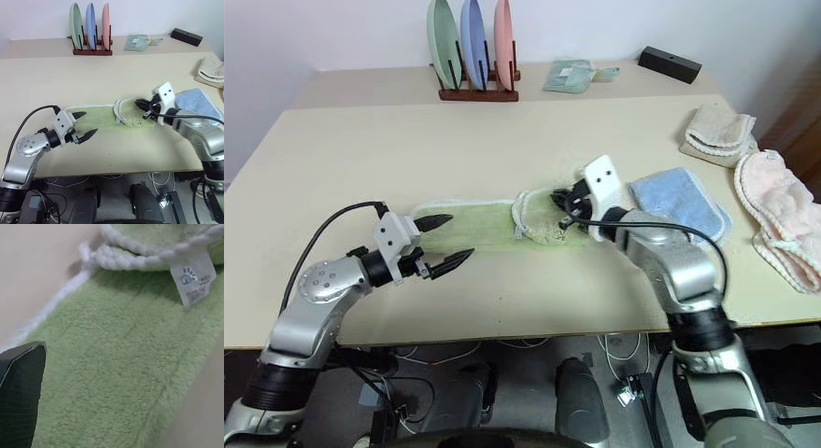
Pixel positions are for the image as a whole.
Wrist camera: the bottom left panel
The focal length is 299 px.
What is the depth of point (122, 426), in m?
0.13
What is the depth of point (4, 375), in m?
0.07
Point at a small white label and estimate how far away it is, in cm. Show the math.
Location: (193, 282)
Edge pixels: (187, 258), (203, 296)
Apparent size = sqrt((203 - 187)^2 + (296 - 258)^2) = 41 px
Actual size ≈ 2.5 cm
Distance from the camera = focal length * actual size / apparent size = 299 * 2.5 / 41 = 18.2 cm
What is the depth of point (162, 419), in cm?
13.3
